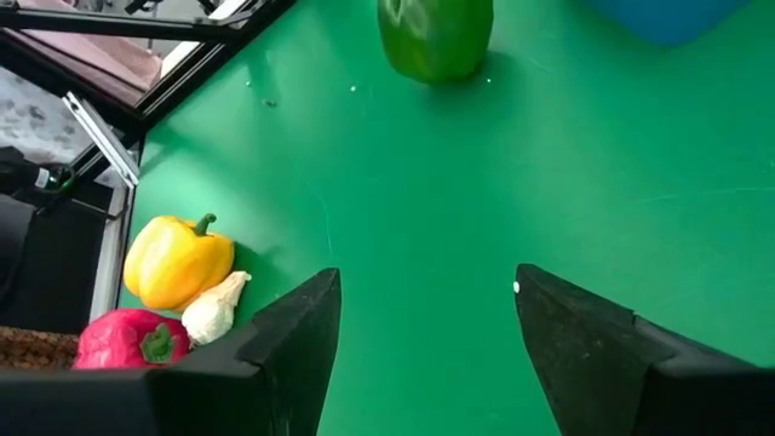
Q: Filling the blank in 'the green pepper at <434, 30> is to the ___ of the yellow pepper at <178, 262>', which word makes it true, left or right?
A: Right.
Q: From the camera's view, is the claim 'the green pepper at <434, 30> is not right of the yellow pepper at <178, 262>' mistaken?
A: Yes.
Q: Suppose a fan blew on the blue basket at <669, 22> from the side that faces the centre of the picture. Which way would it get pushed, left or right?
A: Right.
